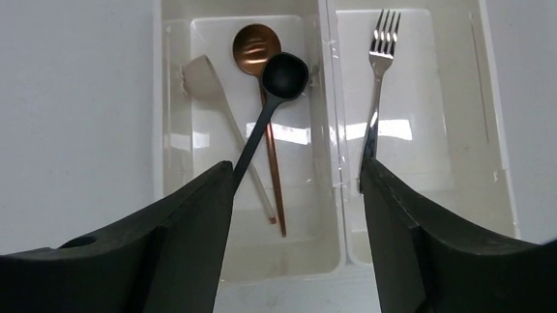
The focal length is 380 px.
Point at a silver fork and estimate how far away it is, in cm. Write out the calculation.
Position in the image: (385, 33)
Endpoints: (357, 183), (389, 11)
Apparent span = √((389 − 357)² + (183 − 11)²) = 175 px
Real span ≈ 19.3 cm
Depth = focal length × real span / apparent span = 380 × 19.3 / 175 = 41.9 cm
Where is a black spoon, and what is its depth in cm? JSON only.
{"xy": [284, 76], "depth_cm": 37.3}
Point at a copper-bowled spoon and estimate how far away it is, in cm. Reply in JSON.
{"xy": [256, 43], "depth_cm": 38.0}
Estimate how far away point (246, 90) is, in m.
0.395
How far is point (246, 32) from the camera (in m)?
0.379
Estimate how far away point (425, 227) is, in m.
0.079
